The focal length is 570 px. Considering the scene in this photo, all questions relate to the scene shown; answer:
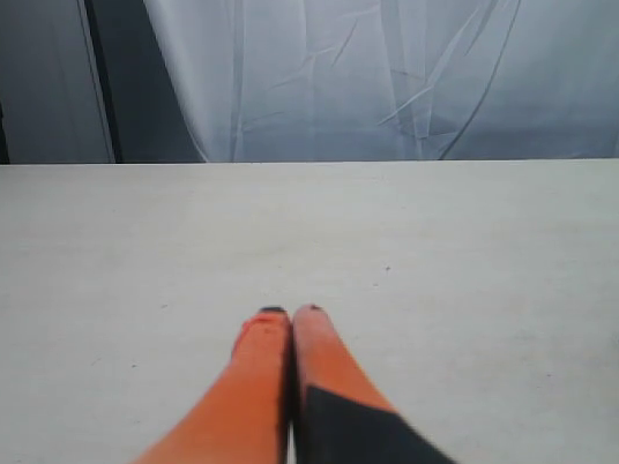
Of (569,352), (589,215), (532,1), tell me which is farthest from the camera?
(532,1)

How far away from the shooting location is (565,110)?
749 mm

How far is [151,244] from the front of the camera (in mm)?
533

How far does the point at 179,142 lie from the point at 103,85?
16.6 cm

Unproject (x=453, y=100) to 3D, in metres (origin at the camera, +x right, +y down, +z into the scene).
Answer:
(0.188, -0.172, 0.746)

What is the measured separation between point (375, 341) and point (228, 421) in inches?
13.81

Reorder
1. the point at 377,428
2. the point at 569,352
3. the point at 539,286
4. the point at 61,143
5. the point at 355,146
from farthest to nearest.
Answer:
the point at 61,143, the point at 355,146, the point at 539,286, the point at 569,352, the point at 377,428

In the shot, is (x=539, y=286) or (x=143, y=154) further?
(x=143, y=154)

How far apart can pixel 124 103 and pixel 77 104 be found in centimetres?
8.1

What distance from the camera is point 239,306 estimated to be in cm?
45.1

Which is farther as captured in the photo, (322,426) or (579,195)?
(579,195)

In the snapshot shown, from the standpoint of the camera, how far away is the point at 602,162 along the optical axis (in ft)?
2.252

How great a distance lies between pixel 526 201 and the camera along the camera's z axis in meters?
0.601

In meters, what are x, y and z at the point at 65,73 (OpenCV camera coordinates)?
(-0.431, -0.280, 0.979)

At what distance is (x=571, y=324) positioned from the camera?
43.4 centimetres

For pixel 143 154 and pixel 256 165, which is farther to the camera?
pixel 143 154

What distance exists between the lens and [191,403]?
14.48 inches

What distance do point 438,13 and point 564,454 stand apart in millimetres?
524

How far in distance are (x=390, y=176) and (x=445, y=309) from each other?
0.245m

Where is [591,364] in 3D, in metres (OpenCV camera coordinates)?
(0.189, 0.088, 0.399)

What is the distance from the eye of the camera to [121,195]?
0.621m

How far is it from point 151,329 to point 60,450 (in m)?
0.109

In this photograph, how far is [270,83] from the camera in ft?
2.404
